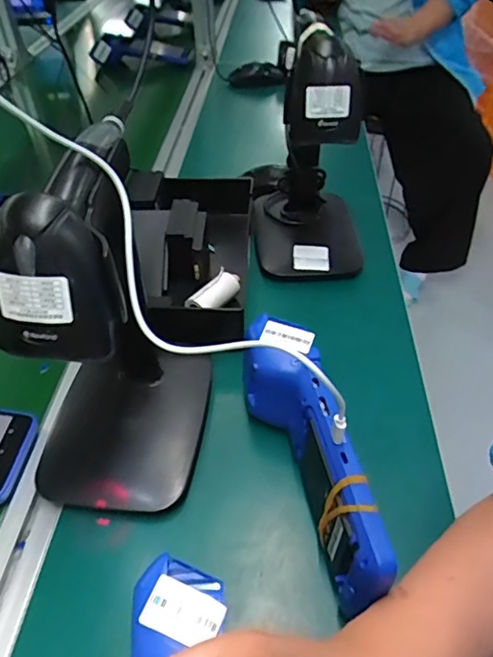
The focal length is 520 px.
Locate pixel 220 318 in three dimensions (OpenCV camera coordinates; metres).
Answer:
(-0.024, -0.009, 0.484)

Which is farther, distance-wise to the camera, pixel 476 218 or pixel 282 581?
pixel 476 218

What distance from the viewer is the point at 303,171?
620 millimetres

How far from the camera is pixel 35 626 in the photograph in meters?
0.35

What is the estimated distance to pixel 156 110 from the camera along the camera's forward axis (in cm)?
144.8

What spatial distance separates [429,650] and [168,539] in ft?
0.65

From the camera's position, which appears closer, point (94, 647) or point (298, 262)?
point (94, 647)

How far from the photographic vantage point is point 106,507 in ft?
1.27

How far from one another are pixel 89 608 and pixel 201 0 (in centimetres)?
111.6

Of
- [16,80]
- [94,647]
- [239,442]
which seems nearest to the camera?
[94,647]

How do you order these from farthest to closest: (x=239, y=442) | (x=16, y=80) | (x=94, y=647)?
(x=16, y=80) → (x=239, y=442) → (x=94, y=647)

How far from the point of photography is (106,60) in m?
1.17

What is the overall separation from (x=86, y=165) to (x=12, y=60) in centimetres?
109.2

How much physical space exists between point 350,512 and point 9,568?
0.818 ft

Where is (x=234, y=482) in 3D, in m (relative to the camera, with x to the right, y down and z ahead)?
(-0.010, 0.123, 0.416)

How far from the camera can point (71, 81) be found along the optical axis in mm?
1366

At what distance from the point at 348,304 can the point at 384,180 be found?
174.7 cm

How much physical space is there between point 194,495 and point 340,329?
0.25 meters

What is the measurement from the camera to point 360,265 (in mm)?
603

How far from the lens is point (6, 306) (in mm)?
270

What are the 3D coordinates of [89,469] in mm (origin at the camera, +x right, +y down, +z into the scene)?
(-121, 108, 400)

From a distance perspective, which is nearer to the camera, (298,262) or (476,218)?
(298,262)

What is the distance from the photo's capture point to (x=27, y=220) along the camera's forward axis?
0.865ft
